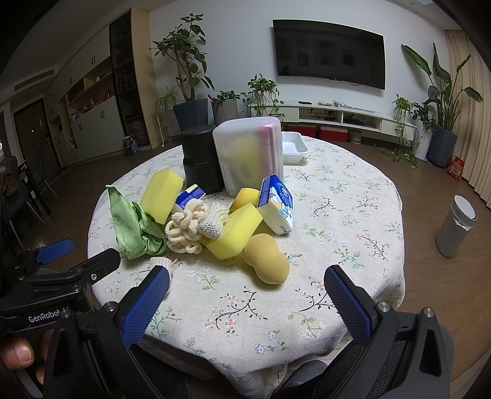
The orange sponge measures 3cm across.
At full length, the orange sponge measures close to 6cm.
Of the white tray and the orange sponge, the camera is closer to the orange sponge.
